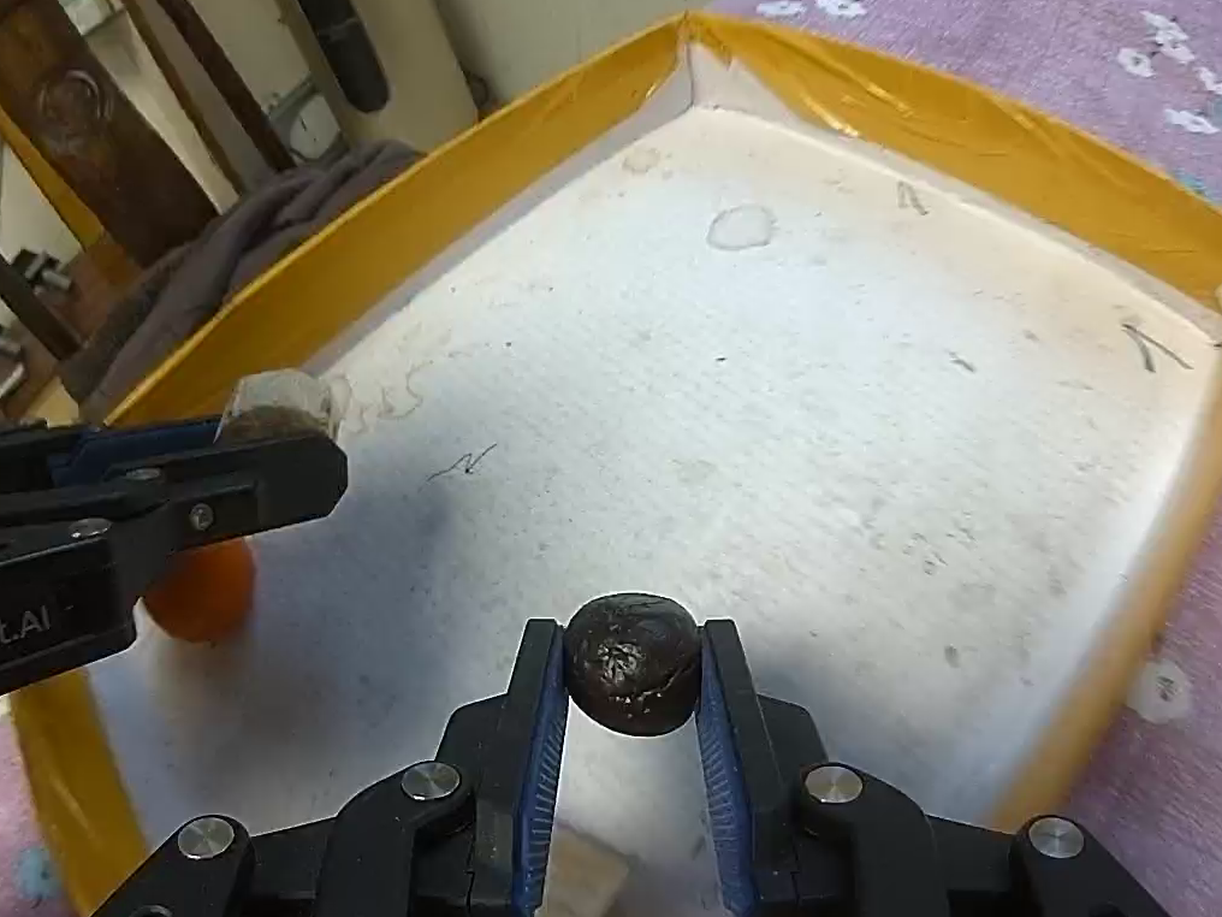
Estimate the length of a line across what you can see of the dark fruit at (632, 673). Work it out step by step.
Actual size: about 2.3 cm
Opposite edges: (632, 593), (632, 737)
Size in the image = 737 - 593 = 144 px
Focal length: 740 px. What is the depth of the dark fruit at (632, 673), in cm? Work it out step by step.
Distance = focal length * actual size / size in the image = 740 * 2.3 / 144 = 11.8 cm
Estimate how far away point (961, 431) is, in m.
0.173
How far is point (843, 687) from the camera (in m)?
0.145
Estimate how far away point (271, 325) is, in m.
0.209
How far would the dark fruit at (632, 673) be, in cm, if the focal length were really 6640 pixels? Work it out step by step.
Distance = focal length * actual size / size in the image = 6640 * 2.3 / 144 = 106.1 cm
